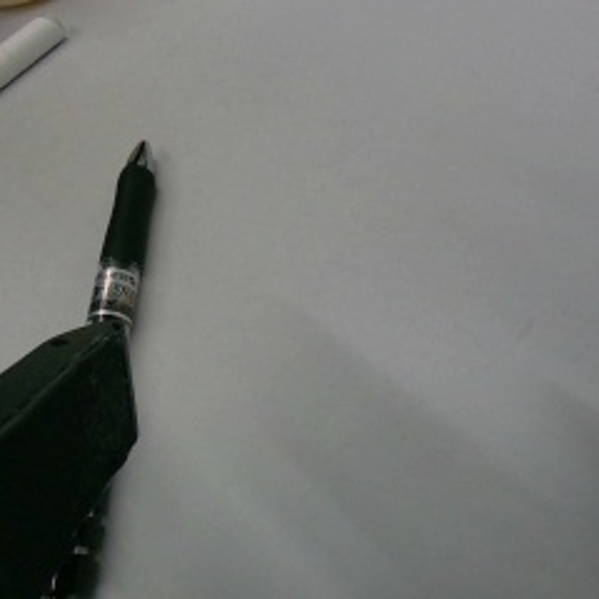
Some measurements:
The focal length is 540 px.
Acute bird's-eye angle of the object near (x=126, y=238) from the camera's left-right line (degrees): 89
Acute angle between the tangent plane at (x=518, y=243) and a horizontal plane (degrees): 0
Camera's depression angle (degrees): 54
